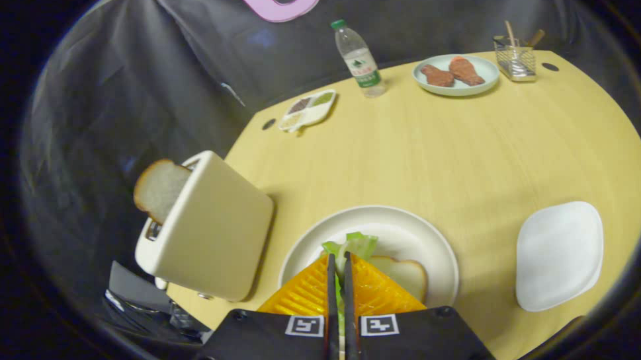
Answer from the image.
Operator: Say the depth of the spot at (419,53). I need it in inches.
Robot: 22.9
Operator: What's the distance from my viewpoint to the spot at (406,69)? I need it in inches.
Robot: 21.6
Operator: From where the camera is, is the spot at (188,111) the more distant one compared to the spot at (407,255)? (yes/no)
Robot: yes
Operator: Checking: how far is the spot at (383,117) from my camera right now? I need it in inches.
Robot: 17.2
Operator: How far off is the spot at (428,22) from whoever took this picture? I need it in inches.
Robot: 18.1
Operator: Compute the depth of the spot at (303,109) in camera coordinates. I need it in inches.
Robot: 24.2
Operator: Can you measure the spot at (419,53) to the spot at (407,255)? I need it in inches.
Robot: 29.6
